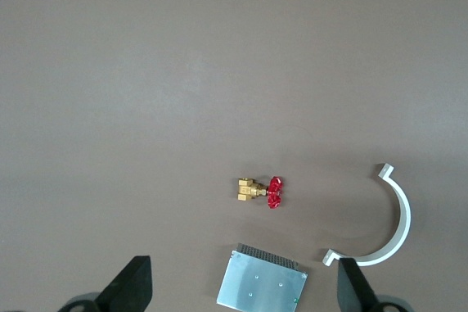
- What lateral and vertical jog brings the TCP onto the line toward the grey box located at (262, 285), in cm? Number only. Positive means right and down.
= (+0.6, +18.5)
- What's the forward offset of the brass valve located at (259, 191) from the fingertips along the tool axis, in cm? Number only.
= 35.4
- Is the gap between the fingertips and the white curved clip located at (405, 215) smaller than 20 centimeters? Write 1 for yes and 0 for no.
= 0
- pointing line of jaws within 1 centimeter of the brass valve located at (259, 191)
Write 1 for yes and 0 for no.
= 0
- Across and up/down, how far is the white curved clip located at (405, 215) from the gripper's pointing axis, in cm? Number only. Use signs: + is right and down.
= (+24.3, +7.0)
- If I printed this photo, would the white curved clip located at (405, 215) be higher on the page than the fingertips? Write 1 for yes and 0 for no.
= 1
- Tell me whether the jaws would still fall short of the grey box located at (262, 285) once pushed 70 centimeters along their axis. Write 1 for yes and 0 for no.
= 0
